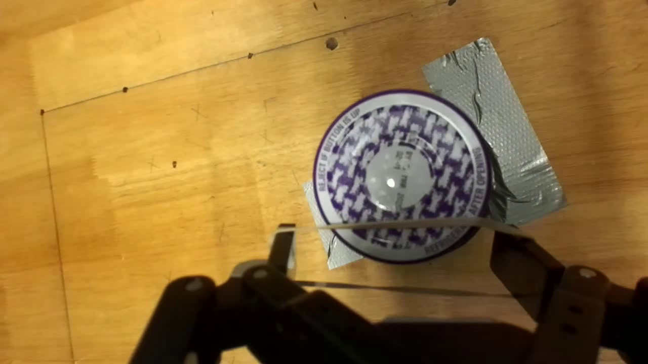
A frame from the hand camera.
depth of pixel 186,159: 12.8 in.
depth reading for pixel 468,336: 3.6 in.
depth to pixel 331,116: 11.4 in.
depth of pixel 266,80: 12.0 in.
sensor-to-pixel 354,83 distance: 11.2 in.
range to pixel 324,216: 5.9 in.
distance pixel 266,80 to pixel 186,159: 3.9 in.
